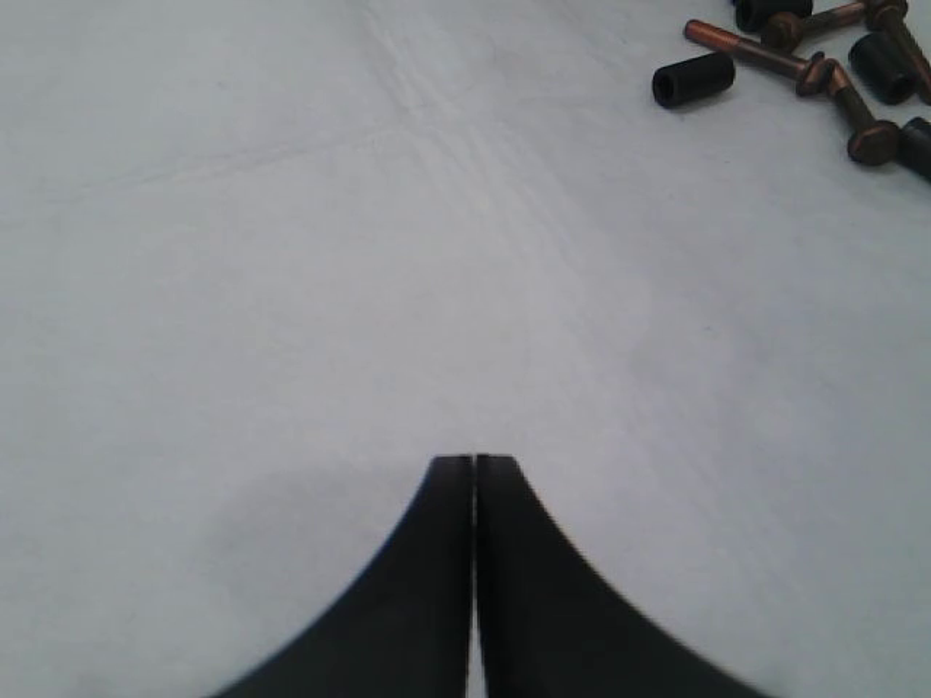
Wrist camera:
What is the longest measurement of the sleeve at (694, 80)? Round it.
Answer:
At its longest, the sleeve at (694, 80) measures roughly 4 cm.
How much is the width of the sleeve at (694, 80)? Round it.
Answer:
Measured across, the sleeve at (694, 80) comes to 2 cm.
